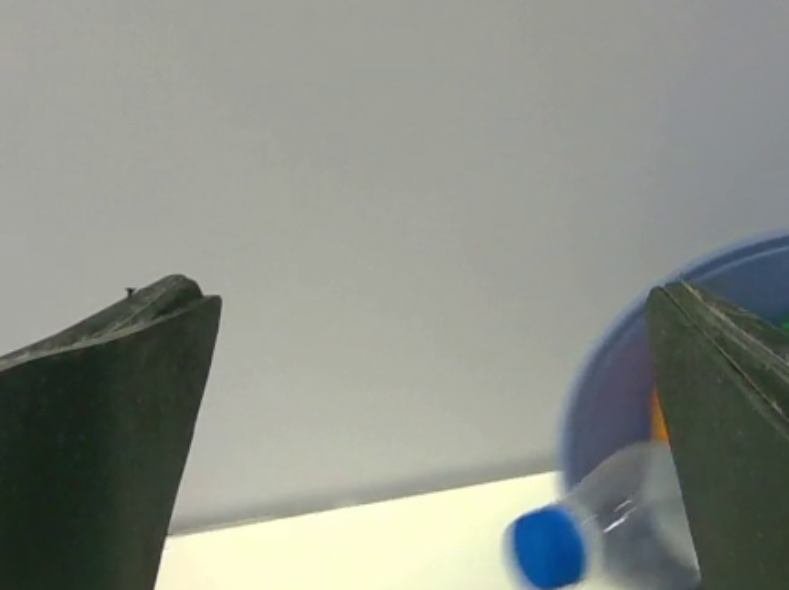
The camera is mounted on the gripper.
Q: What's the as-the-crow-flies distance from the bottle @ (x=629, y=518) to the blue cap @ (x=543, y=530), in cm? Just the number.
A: 4.6
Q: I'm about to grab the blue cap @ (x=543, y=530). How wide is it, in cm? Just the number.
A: 2.7
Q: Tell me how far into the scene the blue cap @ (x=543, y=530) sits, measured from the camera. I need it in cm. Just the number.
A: 30.9
